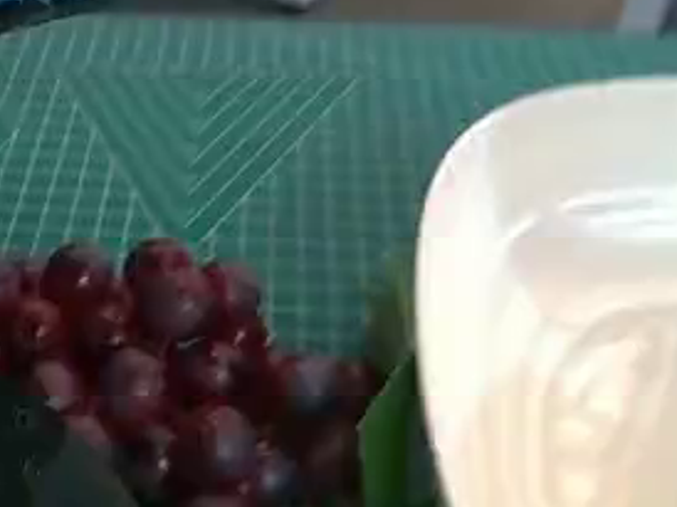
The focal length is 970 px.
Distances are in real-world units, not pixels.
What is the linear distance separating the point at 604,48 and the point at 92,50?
0.215m

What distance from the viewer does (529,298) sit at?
0.950 feet

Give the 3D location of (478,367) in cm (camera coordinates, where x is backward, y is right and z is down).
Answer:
(-26.0, 3.4, 2.8)

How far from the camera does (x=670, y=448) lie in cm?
27.6

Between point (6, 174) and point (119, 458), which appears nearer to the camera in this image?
point (119, 458)

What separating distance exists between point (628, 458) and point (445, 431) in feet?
0.274

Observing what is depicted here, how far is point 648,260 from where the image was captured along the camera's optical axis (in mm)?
311

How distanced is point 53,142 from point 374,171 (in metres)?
0.119

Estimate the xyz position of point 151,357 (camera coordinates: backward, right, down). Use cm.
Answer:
(-22.3, -4.3, 2.4)

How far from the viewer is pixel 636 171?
1.001ft

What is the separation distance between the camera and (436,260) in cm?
24.5

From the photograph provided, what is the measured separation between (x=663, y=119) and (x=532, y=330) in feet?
0.248

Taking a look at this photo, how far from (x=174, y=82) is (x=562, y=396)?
0.638 feet

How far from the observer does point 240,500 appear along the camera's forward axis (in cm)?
21.2

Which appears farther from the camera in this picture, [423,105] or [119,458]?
[423,105]

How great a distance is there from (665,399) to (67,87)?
0.239 meters

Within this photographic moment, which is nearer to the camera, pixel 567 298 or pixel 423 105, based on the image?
pixel 567 298

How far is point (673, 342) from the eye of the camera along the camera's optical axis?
0.301 meters

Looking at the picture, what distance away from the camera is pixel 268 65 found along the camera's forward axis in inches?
15.69

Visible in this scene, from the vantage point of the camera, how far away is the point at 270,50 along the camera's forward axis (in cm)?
40.6

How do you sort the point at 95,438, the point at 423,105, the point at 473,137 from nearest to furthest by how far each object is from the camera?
the point at 95,438
the point at 473,137
the point at 423,105

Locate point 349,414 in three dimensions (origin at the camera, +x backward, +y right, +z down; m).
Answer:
(-0.231, 0.002, 0.037)

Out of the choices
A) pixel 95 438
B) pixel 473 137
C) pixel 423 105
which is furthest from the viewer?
pixel 423 105
